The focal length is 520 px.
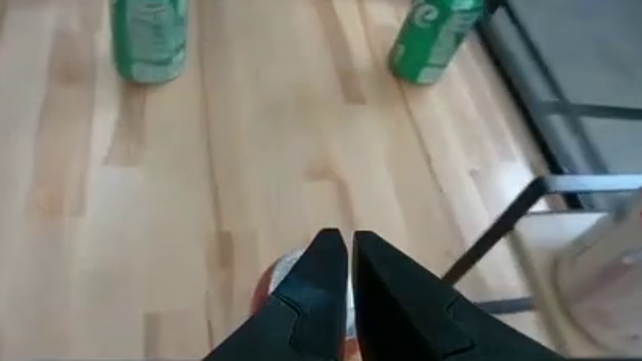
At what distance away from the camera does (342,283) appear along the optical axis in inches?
3.14

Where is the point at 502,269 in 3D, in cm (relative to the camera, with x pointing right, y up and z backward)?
(15.9, -7.8, -45.8)

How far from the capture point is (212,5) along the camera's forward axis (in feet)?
1.890

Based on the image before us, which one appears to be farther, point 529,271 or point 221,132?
point 221,132

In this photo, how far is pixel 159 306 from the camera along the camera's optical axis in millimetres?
366

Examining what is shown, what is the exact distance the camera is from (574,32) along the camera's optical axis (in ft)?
7.737

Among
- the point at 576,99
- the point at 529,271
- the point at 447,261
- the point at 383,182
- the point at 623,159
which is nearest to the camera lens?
the point at 529,271

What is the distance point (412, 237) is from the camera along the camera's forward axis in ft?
1.494

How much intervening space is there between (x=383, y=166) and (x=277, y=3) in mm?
250

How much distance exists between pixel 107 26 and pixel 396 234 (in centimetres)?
35.4

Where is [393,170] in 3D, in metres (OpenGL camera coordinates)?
(0.069, 0.009, -0.495)

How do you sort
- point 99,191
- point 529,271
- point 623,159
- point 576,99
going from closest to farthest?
point 529,271, point 99,191, point 623,159, point 576,99

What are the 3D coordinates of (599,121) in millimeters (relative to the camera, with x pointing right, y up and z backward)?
(1078, 228, -2004)

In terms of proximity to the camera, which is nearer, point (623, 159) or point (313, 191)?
point (313, 191)

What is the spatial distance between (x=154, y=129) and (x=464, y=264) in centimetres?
28.6

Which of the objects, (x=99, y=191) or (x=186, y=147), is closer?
(x=99, y=191)

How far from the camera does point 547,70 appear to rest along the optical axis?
6.992 feet

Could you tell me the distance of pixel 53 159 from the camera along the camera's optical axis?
1.354 ft

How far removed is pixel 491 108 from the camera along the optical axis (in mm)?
587

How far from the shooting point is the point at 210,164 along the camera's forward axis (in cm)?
44.9

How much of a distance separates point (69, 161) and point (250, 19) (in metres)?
0.263

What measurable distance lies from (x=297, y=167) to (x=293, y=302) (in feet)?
1.308

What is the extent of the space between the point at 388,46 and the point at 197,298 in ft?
1.232
